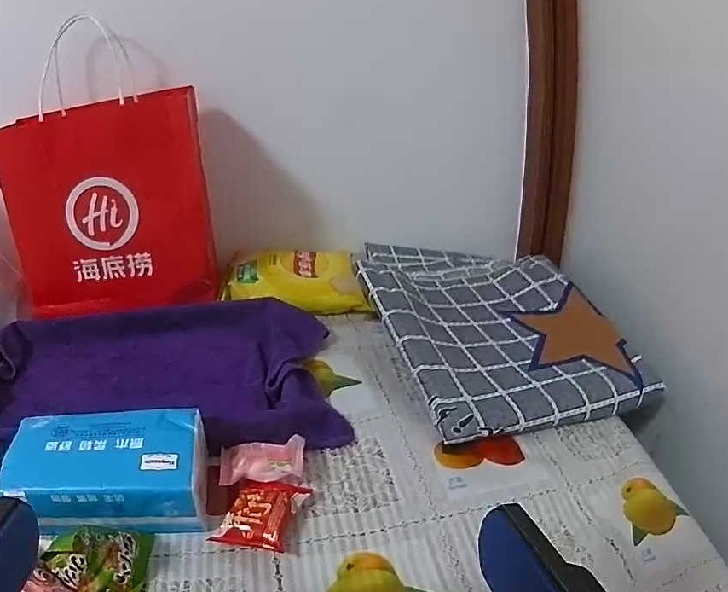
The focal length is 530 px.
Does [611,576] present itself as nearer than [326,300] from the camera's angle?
Yes

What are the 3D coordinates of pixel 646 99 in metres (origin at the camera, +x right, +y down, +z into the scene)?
(0.330, -0.226, 0.507)

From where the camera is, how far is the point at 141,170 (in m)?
0.50

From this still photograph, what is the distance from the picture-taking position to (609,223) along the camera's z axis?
623 mm

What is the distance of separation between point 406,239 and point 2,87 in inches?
23.28

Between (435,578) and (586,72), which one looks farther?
(586,72)

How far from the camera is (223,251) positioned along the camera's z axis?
2.276 feet

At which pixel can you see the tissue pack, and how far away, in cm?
(106, 469), 31.6 cm

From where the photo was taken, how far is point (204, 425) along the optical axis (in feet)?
1.33

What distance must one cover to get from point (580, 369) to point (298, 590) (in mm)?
351

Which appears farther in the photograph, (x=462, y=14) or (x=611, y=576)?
(x=462, y=14)

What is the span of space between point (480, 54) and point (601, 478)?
0.54 meters

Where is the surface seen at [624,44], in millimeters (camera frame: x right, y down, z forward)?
(323, -301, 520)

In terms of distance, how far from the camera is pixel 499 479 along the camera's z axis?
0.40 meters

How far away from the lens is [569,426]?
0.47 meters

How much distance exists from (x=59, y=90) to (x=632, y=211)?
713 mm

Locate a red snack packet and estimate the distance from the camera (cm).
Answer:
(260,516), 33.8 cm

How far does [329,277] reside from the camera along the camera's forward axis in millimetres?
643

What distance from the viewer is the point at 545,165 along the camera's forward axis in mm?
706
